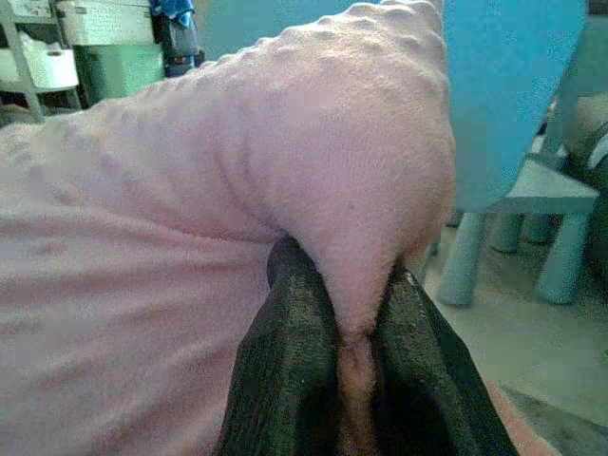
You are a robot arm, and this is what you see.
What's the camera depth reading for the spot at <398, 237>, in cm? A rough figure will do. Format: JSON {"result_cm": 7}
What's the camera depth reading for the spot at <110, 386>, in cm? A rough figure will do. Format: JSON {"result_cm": 9}
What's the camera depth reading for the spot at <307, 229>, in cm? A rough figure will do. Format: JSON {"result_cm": 8}
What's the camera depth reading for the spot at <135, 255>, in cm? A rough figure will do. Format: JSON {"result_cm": 12}
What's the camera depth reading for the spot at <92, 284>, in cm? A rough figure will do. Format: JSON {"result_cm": 11}
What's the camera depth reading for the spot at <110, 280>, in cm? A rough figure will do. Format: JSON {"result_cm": 11}
